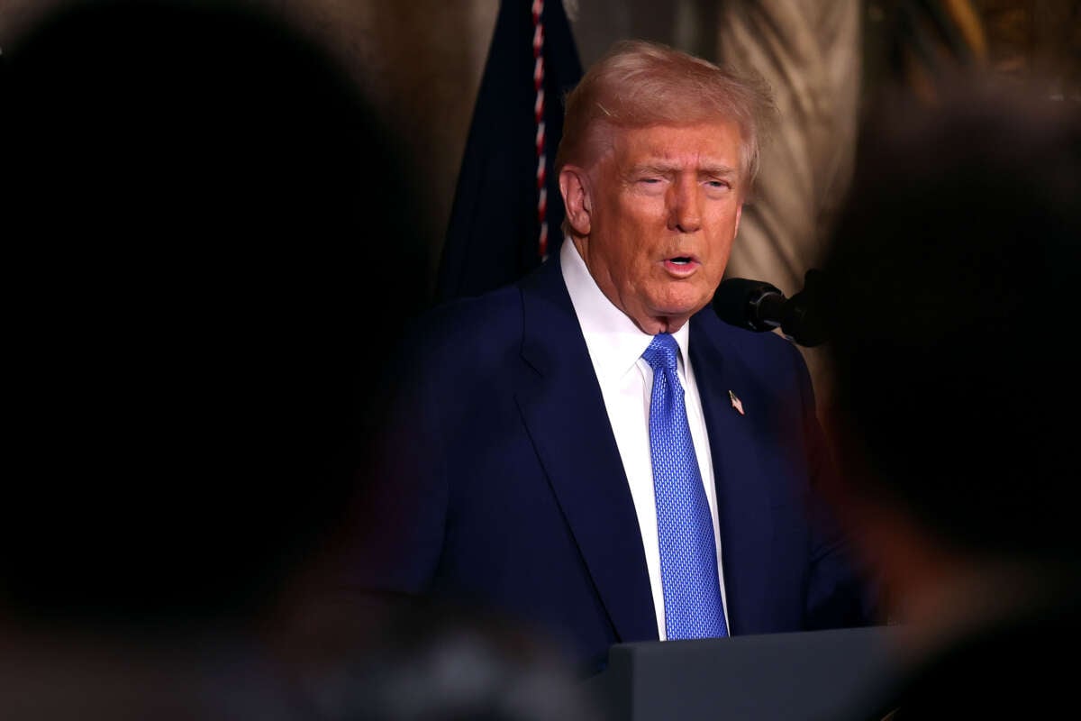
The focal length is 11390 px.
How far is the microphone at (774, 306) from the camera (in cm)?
996.3
